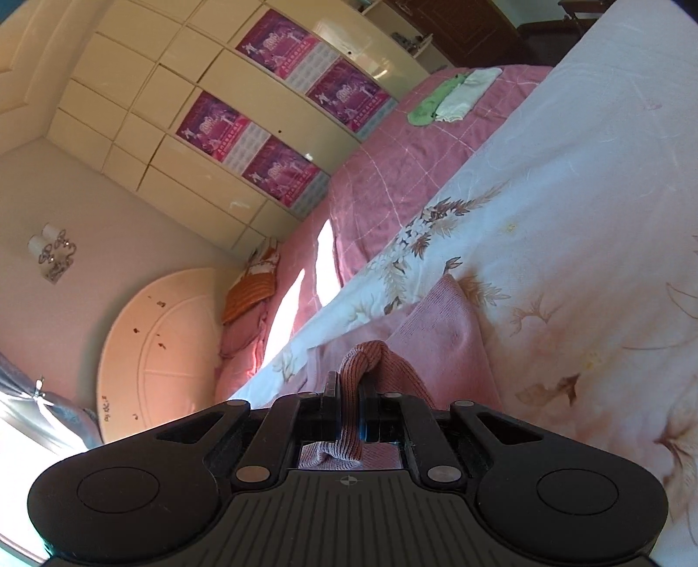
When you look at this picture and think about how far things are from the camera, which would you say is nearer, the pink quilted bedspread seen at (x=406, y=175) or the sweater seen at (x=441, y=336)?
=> the sweater
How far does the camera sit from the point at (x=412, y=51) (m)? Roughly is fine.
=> around 1.8 metres
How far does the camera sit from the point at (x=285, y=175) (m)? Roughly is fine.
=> around 2.2 metres
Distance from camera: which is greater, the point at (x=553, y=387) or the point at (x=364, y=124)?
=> the point at (x=364, y=124)
